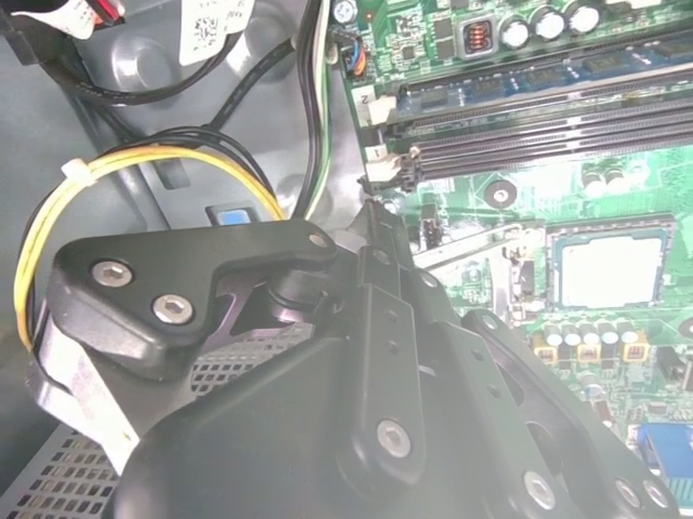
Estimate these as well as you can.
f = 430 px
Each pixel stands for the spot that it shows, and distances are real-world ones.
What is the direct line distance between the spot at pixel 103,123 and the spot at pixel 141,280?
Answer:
About 14.4 cm
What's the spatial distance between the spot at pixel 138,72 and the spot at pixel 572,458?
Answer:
About 19.8 cm
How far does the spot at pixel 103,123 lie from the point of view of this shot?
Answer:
About 18.6 cm
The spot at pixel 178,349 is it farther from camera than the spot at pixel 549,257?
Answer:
No
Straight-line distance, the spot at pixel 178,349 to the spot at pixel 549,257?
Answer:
About 15.0 cm
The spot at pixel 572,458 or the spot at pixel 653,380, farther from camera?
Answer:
The spot at pixel 653,380
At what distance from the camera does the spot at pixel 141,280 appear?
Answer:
About 7.6 cm
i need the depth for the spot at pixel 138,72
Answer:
About 17.4 cm
